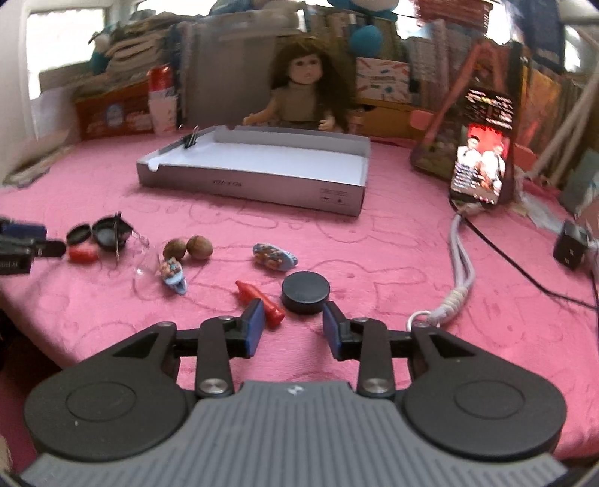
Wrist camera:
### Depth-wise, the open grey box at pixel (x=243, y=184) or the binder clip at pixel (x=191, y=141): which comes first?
the open grey box

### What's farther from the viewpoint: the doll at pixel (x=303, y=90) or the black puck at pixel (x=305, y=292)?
the doll

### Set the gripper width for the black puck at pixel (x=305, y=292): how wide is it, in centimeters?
3.3 cm

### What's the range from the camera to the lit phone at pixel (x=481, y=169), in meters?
0.316 m

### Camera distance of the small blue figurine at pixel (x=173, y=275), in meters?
0.192 m

